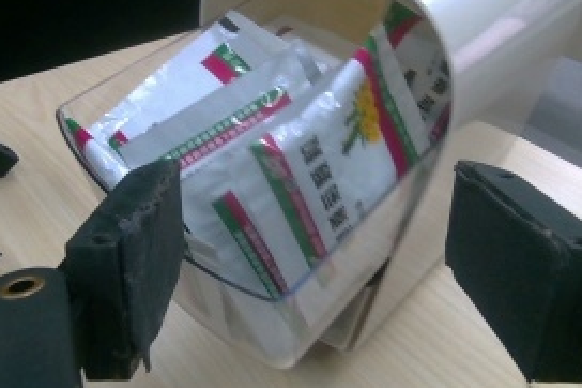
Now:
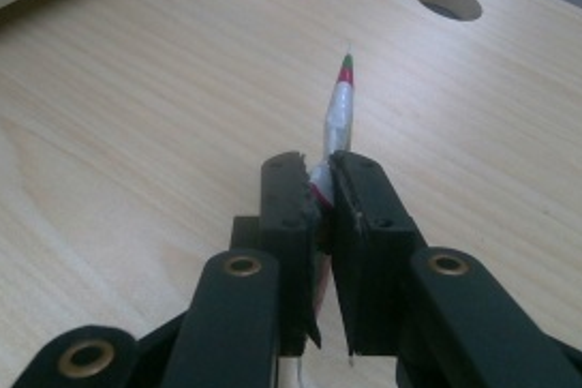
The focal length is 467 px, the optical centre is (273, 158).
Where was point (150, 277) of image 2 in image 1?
out of view
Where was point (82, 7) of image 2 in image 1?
[403, 306]
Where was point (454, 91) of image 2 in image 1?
out of view
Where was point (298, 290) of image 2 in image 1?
on the gripper
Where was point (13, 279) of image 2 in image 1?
out of view
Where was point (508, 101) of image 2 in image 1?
out of view
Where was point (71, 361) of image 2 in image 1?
on the gripper
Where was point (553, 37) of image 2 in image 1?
out of view
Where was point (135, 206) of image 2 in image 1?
out of view
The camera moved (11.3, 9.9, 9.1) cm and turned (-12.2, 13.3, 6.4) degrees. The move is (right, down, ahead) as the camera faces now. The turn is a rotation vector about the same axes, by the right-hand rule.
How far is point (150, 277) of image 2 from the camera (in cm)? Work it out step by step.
Match in image 1: out of view, so can't triangulate
Estimated depth ≈ 15.1 cm
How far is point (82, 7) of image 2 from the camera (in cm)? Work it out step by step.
Match in image 1: (403, 306)
Lens distortion: small
With the camera's turn undone = (403, 306) rotated by (12.2, -13.3, -6.4) degrees = (297, 190)
Shift in x = 297 − 82 = 215 px
Pixels from centre = 297 − 273 = 24 px
Depth = (focal length × move right − pixels from centre × move ahead) / shift = (467 × 11.3 − 24 × 9.1) / 215 = (5277.1 − 218.4) / 215 = 5058.7 / 215 = 23.5 cm
